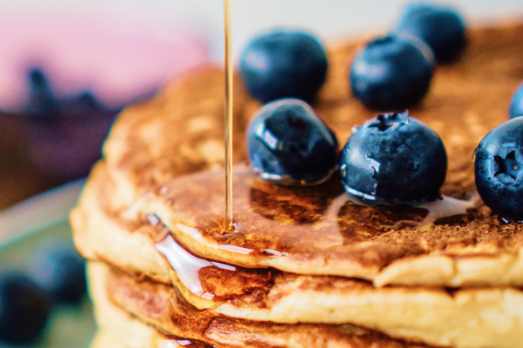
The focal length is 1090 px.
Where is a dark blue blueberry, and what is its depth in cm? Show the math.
Location: (394, 160)
Endpoints: (340, 160), (447, 161)
Apparent span = √((447 − 340)² + (161 − 160)²) = 107 px
Actual span ≈ 1.6 cm
Depth = focal length × actual span / apparent span = 1090 × 1.6 / 107 = 16.3 cm
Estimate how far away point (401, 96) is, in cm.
19.1
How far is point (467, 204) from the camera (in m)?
0.165
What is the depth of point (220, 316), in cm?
16.5
